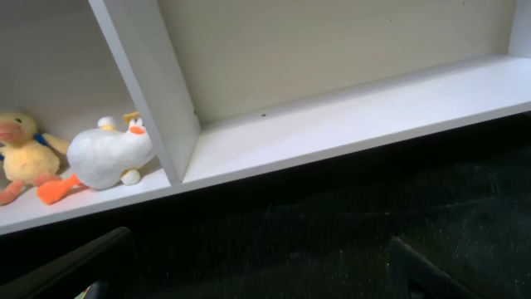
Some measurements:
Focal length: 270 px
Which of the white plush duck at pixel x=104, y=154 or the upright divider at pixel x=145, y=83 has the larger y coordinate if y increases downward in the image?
the white plush duck
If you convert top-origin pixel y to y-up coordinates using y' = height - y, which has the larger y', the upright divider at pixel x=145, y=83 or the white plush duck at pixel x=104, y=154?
the upright divider
